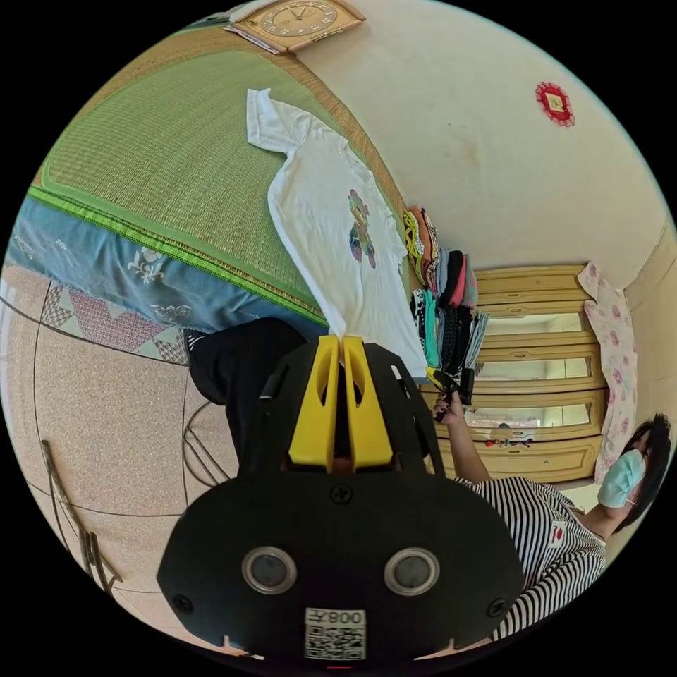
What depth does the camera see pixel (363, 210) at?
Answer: about 640 mm
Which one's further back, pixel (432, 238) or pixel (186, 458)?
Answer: pixel (432, 238)
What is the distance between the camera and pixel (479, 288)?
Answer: about 1739 mm
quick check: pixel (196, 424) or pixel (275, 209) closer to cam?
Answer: pixel (275, 209)
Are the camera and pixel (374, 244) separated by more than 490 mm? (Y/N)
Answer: Y
